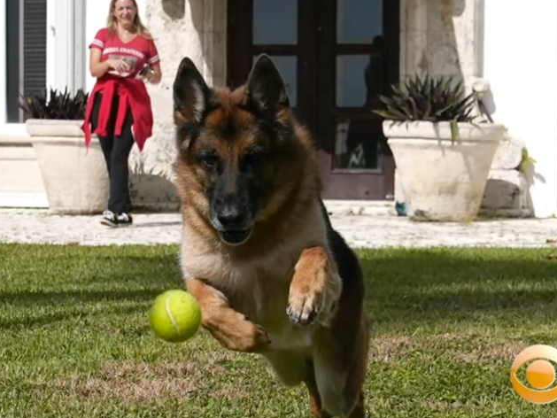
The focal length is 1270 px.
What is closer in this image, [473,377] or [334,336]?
[334,336]

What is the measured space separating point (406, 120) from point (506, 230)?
62.0 inches

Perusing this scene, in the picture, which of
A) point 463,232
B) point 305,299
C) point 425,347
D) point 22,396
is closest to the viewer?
point 305,299

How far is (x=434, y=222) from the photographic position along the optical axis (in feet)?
43.5

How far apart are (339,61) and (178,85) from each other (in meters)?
10.2

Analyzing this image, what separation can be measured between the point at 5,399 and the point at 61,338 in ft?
4.38

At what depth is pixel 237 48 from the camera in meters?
15.0

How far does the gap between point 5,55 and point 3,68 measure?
0.16m

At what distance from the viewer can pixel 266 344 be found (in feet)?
14.1

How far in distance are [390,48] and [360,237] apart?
368 centimetres

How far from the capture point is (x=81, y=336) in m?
6.53

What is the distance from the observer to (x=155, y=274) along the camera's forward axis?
8961 millimetres

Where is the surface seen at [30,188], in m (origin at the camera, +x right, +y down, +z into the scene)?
(-2.98, -0.25, 15.13)

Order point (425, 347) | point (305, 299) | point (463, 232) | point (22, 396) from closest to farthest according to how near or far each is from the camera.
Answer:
point (305, 299)
point (22, 396)
point (425, 347)
point (463, 232)

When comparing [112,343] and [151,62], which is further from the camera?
[151,62]

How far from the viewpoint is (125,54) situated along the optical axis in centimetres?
1242

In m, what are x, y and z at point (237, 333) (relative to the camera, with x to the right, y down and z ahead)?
(-0.14, 0.42, 4.24)

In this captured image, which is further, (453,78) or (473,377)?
(453,78)

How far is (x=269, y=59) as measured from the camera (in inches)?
182

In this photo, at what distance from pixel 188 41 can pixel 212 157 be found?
10063 millimetres

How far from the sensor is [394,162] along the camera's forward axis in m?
14.5

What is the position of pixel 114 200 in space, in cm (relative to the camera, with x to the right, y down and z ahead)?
(-163, -8, 1258)

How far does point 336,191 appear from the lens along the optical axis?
48.5 feet
